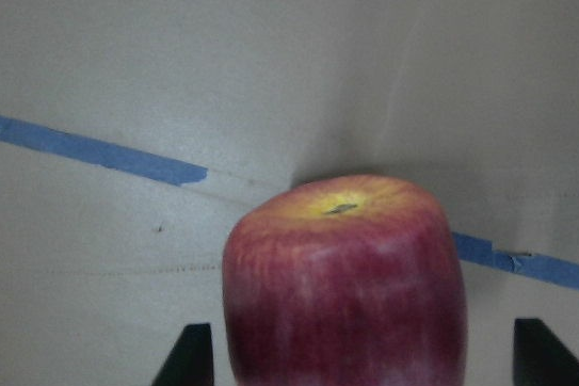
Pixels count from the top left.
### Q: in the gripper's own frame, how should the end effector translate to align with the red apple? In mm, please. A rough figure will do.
Lining up the fingers on the red apple means moving them 6 millimetres to the left and 27 millimetres up.

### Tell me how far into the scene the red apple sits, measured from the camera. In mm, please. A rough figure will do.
Relative to the camera, the red apple sits at a depth of 121 millimetres.

